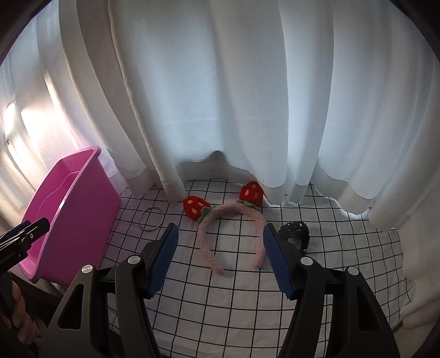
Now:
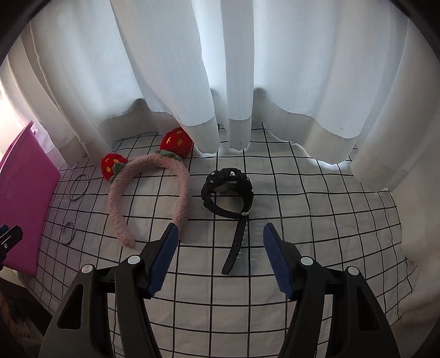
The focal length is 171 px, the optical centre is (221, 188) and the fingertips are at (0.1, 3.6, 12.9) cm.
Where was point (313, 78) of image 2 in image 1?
[353, 158]
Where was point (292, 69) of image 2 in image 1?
[341, 150]
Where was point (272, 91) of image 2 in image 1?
[323, 160]
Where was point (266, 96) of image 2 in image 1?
[318, 163]
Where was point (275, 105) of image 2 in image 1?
[324, 171]
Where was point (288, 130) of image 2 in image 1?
[329, 189]
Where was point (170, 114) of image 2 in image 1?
[250, 172]
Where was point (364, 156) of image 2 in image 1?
[378, 208]
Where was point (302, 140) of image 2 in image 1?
[337, 196]
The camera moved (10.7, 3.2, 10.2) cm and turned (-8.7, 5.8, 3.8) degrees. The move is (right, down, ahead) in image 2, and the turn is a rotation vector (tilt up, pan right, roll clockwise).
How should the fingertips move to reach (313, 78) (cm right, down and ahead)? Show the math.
Match in image 1: (353, 158)
Lens distortion: too large to triangulate
Depth ≈ 16.8 cm
Right of the camera ≈ 12.4 cm
Down from the camera ≈ -14.7 cm
Offset = (right, down, depth) − fingertips = (12.4, -14.7, 16.8) − (0.1, 3.6, 12.9) = (12.3, -18.3, 3.9) cm
If I closed now, would that point be between the fingertips? no
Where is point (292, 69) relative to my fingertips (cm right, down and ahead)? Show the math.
Match in image 1: (341, 150)
Lens distortion: too large to triangulate
Depth ≈ 17.4 cm
Right of the camera ≈ 9.7 cm
Down from the camera ≈ -16.1 cm
Offset = (right, down, depth) − fingertips = (9.7, -16.1, 17.4) − (0.1, 3.6, 12.9) = (9.6, -19.7, 4.5) cm
If I closed now, would that point be between the fingertips? no
